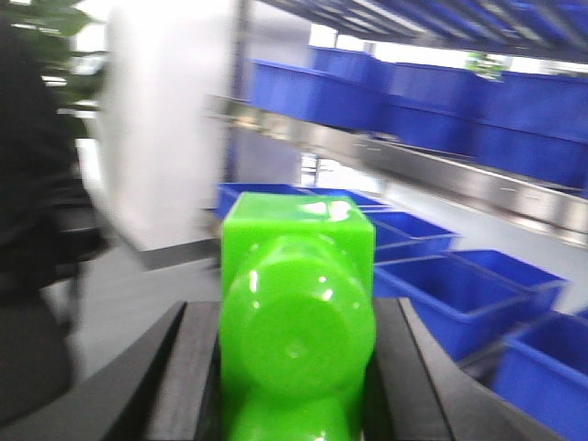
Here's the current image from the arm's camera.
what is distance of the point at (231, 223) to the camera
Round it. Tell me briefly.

In this image, the depth of the point at (231, 223) is roughly 10 cm.

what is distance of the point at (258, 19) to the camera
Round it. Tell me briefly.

In this image, the depth of the point at (258, 19) is roughly 217 cm.

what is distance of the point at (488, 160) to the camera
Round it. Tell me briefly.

In this image, the depth of the point at (488, 160) is roughly 136 cm.

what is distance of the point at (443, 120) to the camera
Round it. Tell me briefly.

In this image, the depth of the point at (443, 120) is roughly 179 cm.

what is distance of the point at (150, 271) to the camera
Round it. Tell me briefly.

In this image, the depth of the point at (150, 271) is roughly 225 cm.

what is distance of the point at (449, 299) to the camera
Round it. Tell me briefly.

In this image, the depth of the point at (449, 299) is roughly 181 cm.

